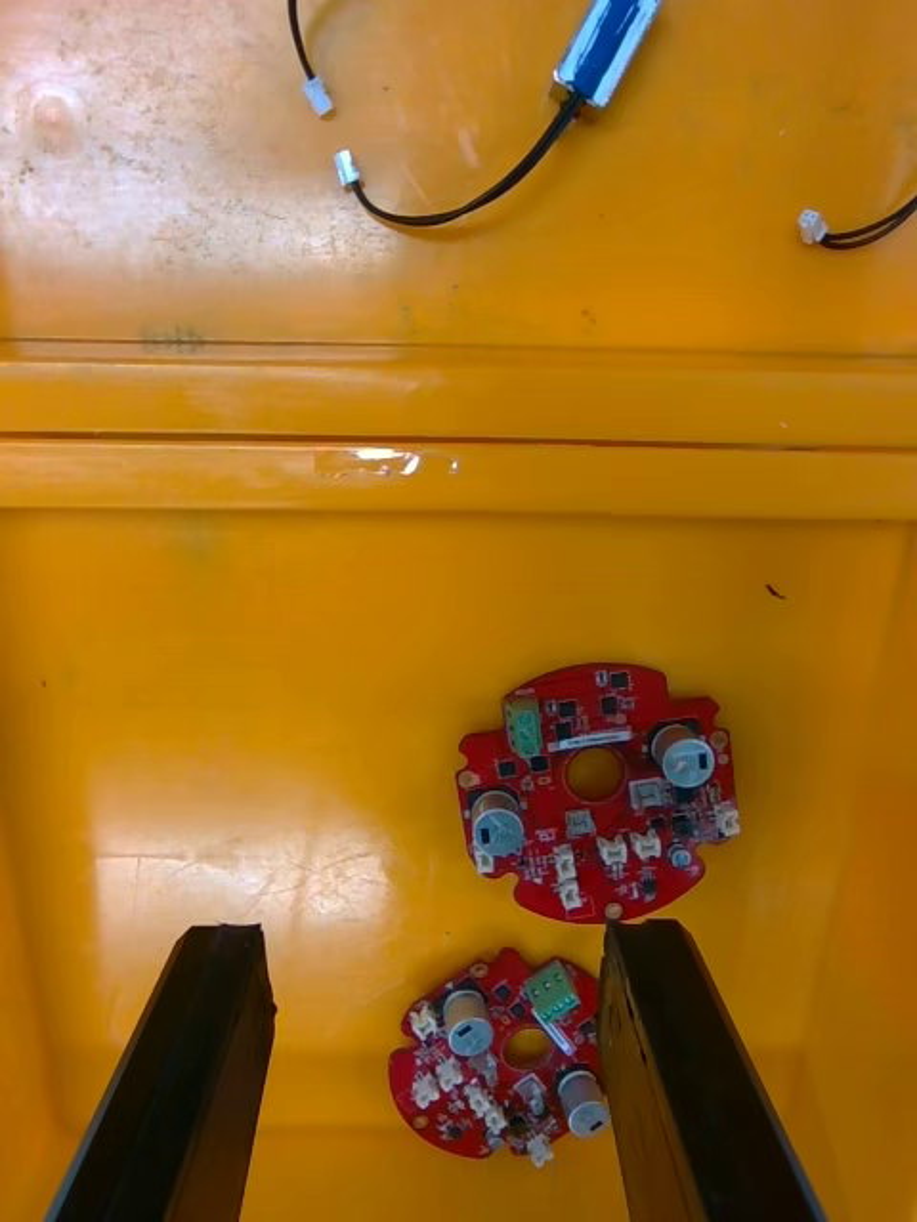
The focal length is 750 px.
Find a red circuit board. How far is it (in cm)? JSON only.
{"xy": [625, 711], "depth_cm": 24.6}
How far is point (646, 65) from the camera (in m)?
0.195
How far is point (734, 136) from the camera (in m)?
0.200
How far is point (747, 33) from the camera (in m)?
0.193
